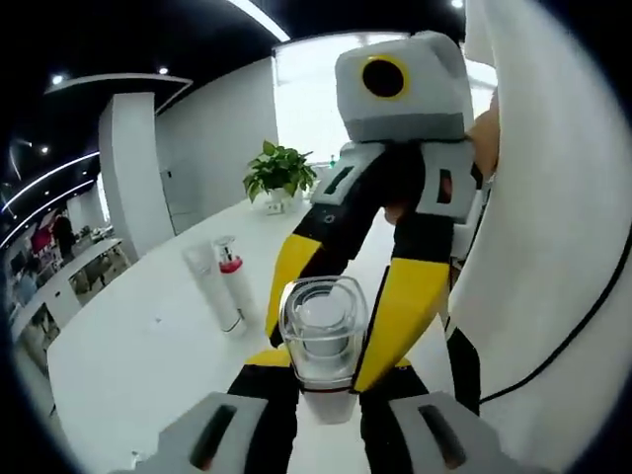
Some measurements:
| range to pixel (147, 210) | 189.4 centimetres |
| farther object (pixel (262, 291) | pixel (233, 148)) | pixel (233, 148) |
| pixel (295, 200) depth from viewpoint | 107.9 centimetres |
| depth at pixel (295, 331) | 6.4 centimetres |
